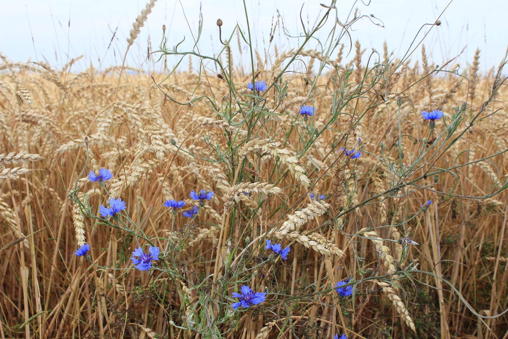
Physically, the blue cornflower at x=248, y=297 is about 1.5 inches in length.
